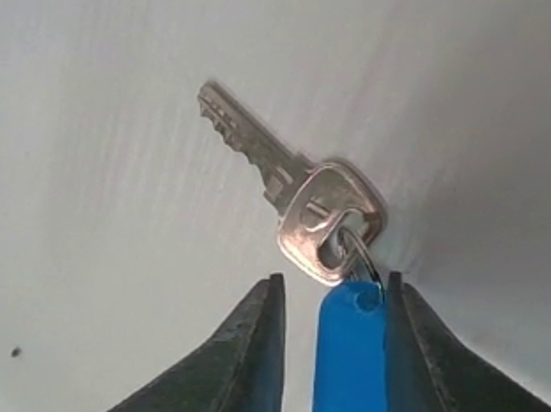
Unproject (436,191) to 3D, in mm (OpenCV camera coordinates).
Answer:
(32, -3, 147)

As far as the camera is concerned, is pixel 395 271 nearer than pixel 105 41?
Yes

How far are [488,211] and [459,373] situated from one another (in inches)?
2.07

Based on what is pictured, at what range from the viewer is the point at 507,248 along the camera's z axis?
0.14 m

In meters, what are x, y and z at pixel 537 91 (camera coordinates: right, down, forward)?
(0.046, -0.020, 0.130)

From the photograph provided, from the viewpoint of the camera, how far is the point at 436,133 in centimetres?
14.4

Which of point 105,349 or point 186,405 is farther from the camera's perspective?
point 105,349

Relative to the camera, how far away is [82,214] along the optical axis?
210mm

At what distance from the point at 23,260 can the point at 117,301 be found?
0.128ft

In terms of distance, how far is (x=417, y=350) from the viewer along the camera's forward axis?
10.5 centimetres

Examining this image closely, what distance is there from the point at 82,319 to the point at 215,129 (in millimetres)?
79

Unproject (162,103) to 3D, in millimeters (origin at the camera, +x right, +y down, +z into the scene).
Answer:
(-26, -24, 184)

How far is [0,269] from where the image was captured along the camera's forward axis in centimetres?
24.1

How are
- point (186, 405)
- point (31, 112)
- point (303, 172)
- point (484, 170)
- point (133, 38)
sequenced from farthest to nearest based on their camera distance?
point (31, 112)
point (133, 38)
point (303, 172)
point (484, 170)
point (186, 405)

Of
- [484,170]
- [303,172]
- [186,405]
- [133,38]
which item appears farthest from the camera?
[133,38]

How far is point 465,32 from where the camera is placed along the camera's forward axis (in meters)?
0.14

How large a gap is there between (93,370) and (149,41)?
0.326 ft

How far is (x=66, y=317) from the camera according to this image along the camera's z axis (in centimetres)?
22.6

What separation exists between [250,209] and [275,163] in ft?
0.05

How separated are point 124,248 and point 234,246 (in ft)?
0.12

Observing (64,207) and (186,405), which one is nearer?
(186,405)

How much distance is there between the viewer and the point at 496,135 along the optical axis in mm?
137

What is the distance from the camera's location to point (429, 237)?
0.491 feet
